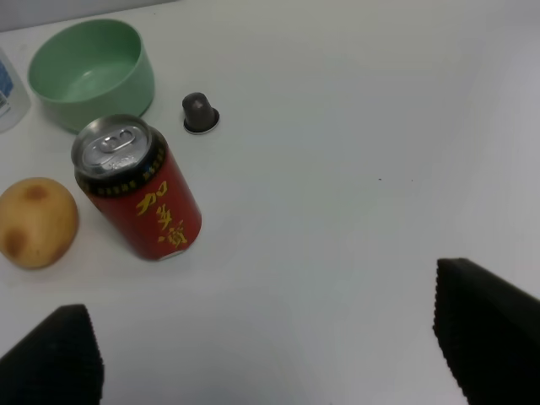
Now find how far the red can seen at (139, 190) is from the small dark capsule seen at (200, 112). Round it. about 6 in
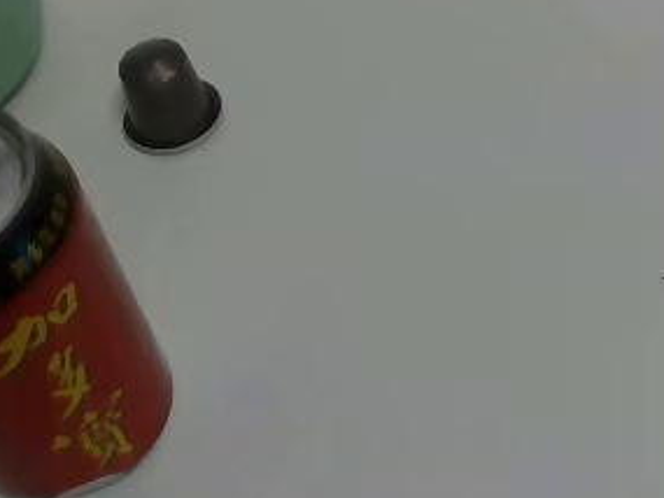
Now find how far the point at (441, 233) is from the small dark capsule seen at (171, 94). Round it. about 4 in
